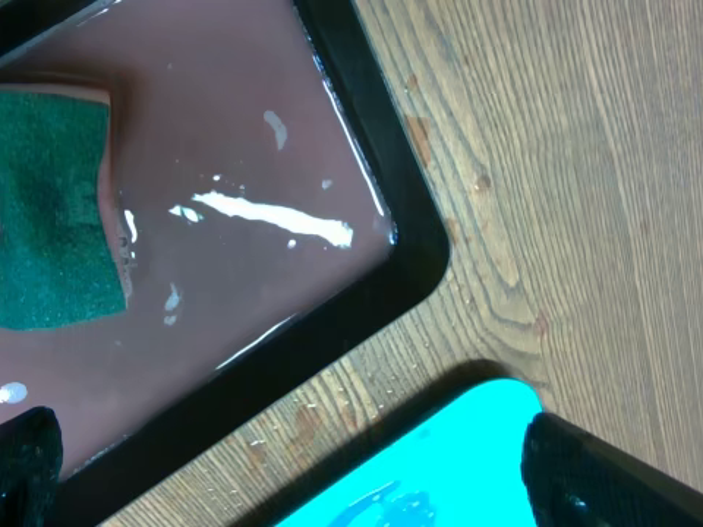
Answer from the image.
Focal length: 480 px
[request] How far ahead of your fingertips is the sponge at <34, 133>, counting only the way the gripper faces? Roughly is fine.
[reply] 0.10 meters.
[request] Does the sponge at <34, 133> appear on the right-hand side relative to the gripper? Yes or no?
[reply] No.
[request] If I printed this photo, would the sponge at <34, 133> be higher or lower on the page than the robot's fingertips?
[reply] Higher.
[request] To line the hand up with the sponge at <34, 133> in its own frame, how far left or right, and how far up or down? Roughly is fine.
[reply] Left: 0.09 meters; up: 0.04 meters.
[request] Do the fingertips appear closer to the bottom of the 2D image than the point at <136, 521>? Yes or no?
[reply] No.
